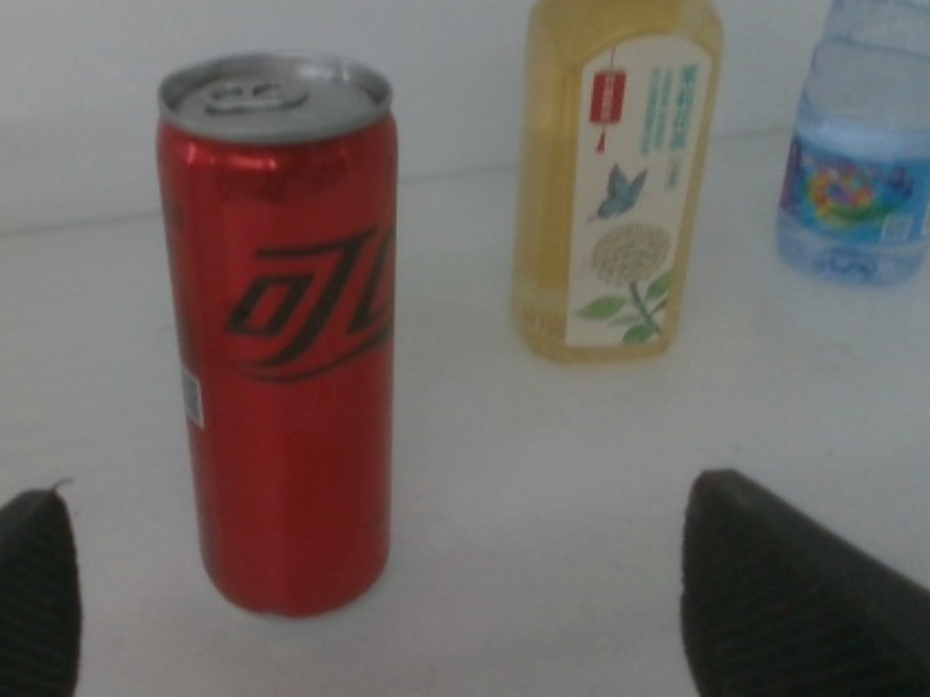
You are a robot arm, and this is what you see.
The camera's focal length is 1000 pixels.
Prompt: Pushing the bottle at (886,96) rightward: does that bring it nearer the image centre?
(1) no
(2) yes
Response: (1)

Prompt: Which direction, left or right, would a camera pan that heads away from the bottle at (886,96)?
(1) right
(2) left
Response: (2)

